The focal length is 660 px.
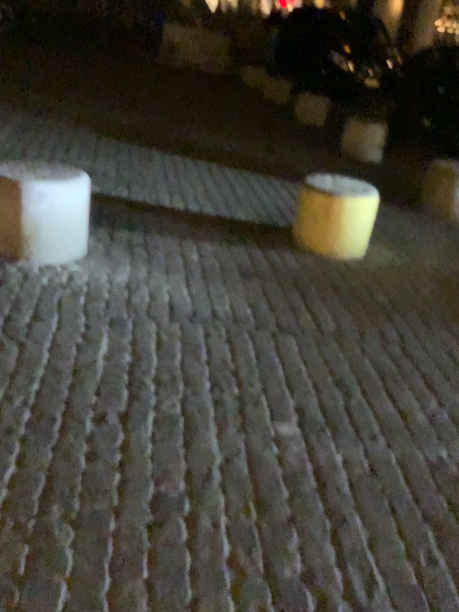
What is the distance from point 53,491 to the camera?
1.91 meters

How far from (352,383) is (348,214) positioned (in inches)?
62.6

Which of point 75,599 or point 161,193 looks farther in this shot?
point 161,193

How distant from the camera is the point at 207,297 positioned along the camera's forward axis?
340cm

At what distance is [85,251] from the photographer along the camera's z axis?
362 centimetres

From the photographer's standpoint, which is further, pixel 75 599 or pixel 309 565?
pixel 309 565

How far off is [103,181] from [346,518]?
11.6ft

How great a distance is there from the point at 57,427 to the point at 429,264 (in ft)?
9.97

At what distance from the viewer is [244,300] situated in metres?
3.43

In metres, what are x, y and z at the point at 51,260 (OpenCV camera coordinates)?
(-0.92, -0.23, 3.41)

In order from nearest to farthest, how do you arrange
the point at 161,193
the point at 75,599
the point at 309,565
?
the point at 75,599 < the point at 309,565 < the point at 161,193

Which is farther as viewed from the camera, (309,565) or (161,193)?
(161,193)

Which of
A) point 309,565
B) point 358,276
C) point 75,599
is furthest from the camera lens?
point 358,276

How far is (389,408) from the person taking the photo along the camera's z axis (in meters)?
2.62

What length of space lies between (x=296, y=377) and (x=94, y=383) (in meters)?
0.83

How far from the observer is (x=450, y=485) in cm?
221

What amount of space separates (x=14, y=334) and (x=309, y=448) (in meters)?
1.29

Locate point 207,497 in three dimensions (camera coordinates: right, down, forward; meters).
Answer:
(-0.06, 0.57, 1.98)

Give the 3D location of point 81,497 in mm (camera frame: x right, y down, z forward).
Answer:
(-418, 542, 1904)

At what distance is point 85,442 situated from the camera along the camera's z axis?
2142 millimetres

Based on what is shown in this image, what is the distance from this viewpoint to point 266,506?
6.49ft

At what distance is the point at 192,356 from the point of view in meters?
2.79

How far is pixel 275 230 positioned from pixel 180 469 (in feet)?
8.92
